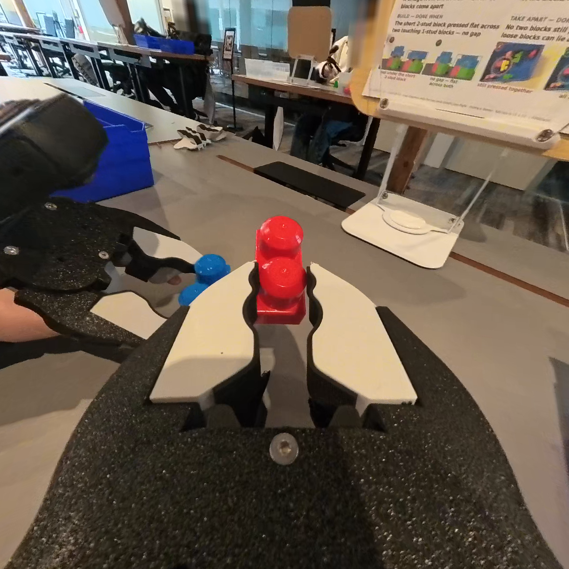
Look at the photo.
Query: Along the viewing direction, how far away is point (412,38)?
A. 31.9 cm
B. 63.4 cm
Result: A. 31.9 cm
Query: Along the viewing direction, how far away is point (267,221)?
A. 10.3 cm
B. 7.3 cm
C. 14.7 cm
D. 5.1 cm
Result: C. 14.7 cm
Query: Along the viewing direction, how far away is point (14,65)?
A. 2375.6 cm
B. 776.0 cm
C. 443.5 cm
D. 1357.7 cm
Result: C. 443.5 cm
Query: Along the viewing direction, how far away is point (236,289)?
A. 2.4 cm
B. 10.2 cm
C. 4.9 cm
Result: B. 10.2 cm
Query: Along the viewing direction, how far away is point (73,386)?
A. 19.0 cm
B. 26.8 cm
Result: A. 19.0 cm
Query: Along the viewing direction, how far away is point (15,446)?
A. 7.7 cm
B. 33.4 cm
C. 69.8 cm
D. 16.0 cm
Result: D. 16.0 cm
